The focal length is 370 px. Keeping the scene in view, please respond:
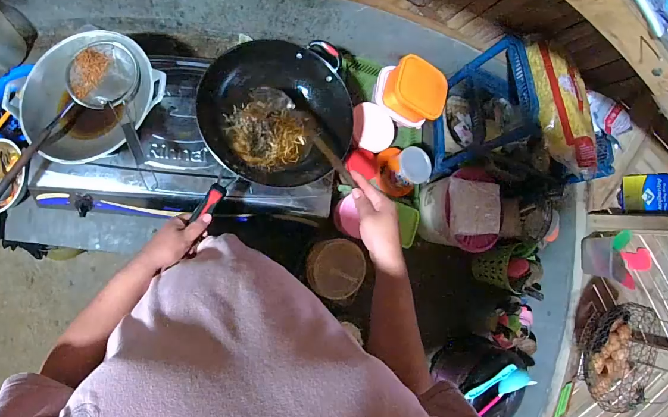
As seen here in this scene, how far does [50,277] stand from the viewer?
1200mm

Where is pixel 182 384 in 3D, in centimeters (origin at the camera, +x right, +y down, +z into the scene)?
(-10.9, 13.1, 23.3)

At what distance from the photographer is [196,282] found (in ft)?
1.28

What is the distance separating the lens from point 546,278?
0.96 metres

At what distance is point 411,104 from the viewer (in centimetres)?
90.6

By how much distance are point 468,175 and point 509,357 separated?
0.56 meters

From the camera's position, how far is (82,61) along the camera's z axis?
1.870 ft

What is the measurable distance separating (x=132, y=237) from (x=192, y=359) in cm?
64.2

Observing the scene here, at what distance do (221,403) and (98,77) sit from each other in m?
0.69

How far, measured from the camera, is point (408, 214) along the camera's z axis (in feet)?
3.27

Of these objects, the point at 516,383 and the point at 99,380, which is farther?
the point at 516,383

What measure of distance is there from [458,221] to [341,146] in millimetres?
341

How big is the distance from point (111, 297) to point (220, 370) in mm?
305

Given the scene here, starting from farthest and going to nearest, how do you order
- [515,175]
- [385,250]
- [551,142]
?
[515,175], [551,142], [385,250]

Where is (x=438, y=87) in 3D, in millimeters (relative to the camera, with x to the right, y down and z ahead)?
(294, -330, 931)

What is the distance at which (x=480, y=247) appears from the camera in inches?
36.52

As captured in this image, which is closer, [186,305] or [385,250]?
[186,305]

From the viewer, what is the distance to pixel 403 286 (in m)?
0.56

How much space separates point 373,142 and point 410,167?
0.12 m

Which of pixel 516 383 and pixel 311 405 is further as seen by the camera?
pixel 516 383

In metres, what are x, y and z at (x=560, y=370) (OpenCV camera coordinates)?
(0.724, 0.441, 0.875)

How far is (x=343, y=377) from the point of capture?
28.1 centimetres

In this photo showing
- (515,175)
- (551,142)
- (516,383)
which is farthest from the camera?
(515,175)
